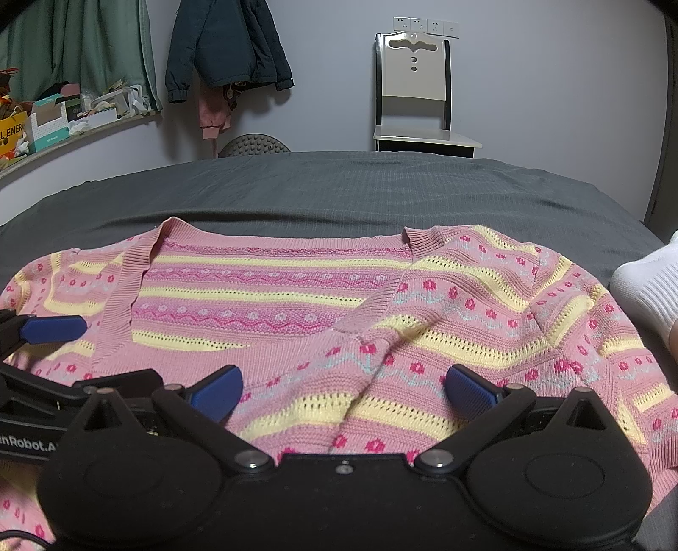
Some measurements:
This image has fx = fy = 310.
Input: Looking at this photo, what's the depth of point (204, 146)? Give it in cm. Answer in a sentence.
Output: Point (204, 146) sits 149.7 cm from the camera.
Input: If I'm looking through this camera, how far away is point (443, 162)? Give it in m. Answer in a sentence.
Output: In this image, the depth of point (443, 162) is roughly 0.438 m.
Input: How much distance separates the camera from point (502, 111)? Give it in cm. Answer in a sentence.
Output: From the viewpoint of this photo, point (502, 111) is 135.2 cm away.
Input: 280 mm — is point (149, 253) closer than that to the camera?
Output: yes
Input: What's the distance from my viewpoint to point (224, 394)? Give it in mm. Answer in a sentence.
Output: The range from the camera to point (224, 394) is 110 mm.
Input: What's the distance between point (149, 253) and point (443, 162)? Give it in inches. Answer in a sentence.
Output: Taking depth into account, point (149, 253) and point (443, 162) are 16.2 in apart.
